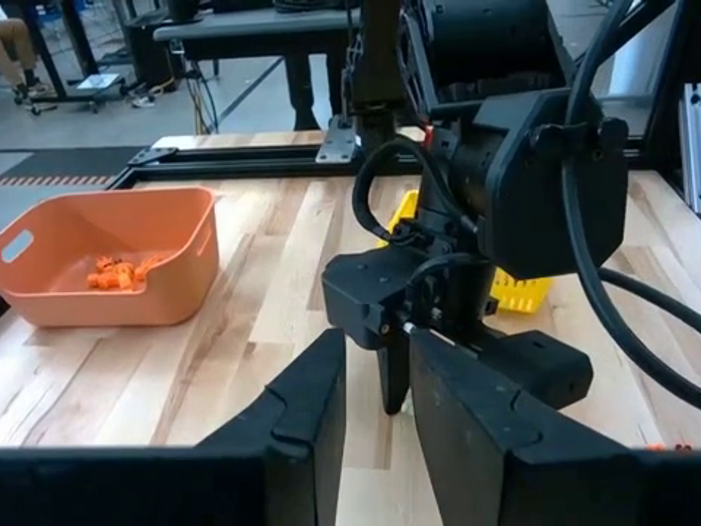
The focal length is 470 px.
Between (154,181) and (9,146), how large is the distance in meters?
3.45

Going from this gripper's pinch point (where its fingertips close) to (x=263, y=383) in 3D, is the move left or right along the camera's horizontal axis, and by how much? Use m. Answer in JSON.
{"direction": "left", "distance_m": 0.076}

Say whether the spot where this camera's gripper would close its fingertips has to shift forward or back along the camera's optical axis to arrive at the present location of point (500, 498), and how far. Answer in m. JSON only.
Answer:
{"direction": "back", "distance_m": 0.050}

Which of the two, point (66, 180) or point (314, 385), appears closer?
point (314, 385)

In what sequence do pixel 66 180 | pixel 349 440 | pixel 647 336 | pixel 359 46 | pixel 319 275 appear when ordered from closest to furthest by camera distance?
pixel 349 440, pixel 647 336, pixel 319 275, pixel 359 46, pixel 66 180

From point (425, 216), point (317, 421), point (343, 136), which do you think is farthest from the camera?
point (343, 136)

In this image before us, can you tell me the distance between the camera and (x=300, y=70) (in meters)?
2.57

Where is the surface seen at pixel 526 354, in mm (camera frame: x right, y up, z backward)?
(90, -47, -243)

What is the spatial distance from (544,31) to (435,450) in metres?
0.23

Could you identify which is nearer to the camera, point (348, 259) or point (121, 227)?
point (348, 259)

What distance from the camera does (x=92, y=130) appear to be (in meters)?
3.40

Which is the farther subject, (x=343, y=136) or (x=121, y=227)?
(x=343, y=136)

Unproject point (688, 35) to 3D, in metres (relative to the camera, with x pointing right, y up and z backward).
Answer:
(0.367, 0.247, -0.523)

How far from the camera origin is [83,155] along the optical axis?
3.05 metres

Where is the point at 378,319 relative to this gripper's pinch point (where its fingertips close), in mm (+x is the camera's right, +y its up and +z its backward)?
(7, -8, -123)

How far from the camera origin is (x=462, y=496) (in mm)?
73

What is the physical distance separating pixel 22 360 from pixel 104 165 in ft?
9.36

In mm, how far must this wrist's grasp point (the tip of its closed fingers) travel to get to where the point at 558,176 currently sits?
122

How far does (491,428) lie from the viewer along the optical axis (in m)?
0.06

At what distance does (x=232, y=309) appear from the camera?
45.2cm

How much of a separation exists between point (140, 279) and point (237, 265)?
0.10 metres

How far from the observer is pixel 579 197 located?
0.19m

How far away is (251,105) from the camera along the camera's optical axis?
3.48 metres

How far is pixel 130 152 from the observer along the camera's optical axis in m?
3.01

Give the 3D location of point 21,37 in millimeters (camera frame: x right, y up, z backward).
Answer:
(-2516, 1723, -3510)

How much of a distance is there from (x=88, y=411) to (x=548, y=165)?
0.37 metres

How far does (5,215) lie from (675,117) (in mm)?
2930
